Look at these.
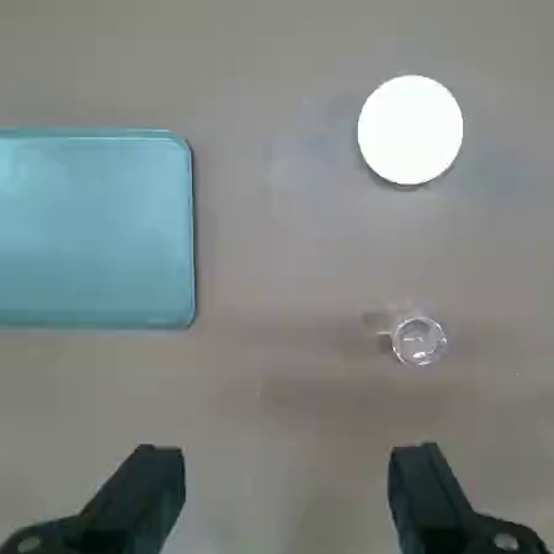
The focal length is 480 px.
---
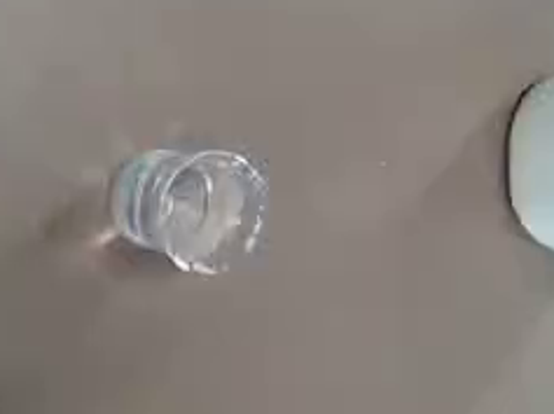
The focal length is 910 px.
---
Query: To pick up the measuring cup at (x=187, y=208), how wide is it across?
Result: 0.063 m
